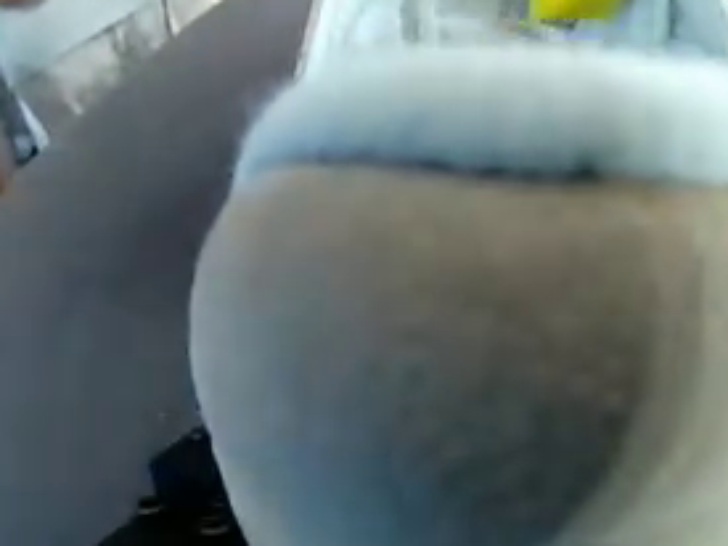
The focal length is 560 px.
1. I'm trying to figure out if the surface at column 244, row 131 or the surface at column 467, row 295 is closer to the camera. Which?
the surface at column 467, row 295
2. Is the surface at column 395, row 269 further away from the camera than the surface at column 136, row 438? Reply YES or NO.
NO
3. Looking at this photo, is the surface at column 128, row 120 or the surface at column 93, row 208 farther from where the picture was taken?
the surface at column 128, row 120
